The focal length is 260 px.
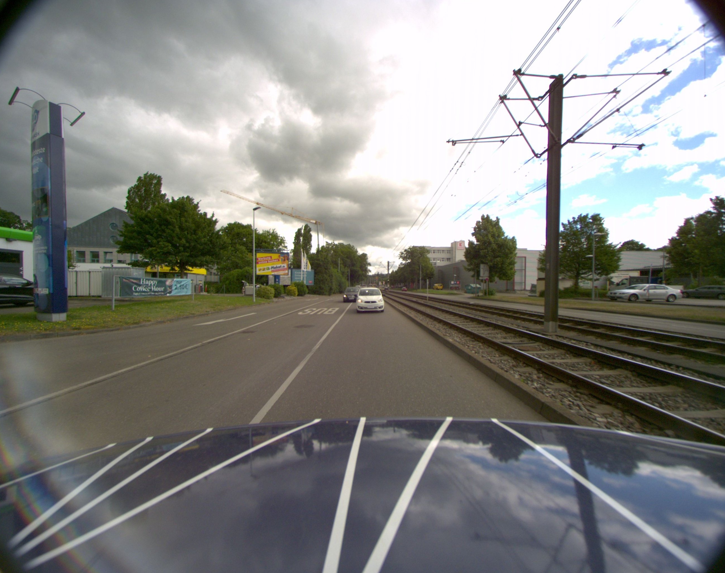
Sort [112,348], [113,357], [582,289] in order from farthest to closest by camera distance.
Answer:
[582,289] > [112,348] > [113,357]

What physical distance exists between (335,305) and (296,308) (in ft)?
11.7

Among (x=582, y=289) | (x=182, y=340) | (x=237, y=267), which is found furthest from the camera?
(x=237, y=267)

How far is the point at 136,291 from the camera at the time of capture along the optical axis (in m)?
12.6

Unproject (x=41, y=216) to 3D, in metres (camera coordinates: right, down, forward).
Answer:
(-10.64, -2.31, 8.53)

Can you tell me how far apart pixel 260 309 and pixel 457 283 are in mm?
42797

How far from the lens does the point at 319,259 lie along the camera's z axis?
45.2 meters

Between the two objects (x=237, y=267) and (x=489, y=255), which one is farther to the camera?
(x=237, y=267)

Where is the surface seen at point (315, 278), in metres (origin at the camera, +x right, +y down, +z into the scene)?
(-8.28, -1.36, 44.40)

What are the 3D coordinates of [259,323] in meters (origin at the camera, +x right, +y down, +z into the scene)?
(-4.94, 1.75, 12.15)

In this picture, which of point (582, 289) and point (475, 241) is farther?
point (475, 241)

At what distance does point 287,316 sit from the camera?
1514 centimetres

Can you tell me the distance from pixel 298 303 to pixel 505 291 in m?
49.9

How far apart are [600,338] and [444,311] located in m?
7.53

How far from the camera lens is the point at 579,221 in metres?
26.7

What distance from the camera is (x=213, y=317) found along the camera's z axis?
13.7 meters

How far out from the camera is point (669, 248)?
33723mm

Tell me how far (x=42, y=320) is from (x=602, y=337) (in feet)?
60.7

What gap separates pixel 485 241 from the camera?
3458 cm

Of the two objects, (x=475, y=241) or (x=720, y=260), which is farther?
(x=475, y=241)

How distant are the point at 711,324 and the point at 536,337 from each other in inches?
437

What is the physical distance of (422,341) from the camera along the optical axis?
7.63 m

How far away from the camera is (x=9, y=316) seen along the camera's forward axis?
10643mm
